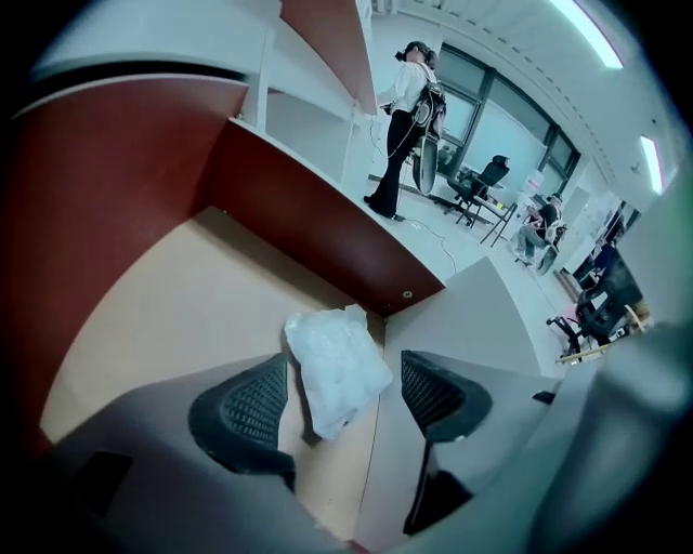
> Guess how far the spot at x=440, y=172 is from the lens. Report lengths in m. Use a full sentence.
Along the camera's viewing axis, the spot at x=440, y=172 is 2.516 m out.
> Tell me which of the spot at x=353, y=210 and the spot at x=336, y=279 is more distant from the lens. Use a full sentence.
From the camera's viewpoint, the farther of the spot at x=353, y=210 and the spot at x=336, y=279 is the spot at x=336, y=279.
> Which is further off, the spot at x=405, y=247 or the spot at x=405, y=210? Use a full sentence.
Of the spot at x=405, y=247 and the spot at x=405, y=210, the one with the larger depth is the spot at x=405, y=210.
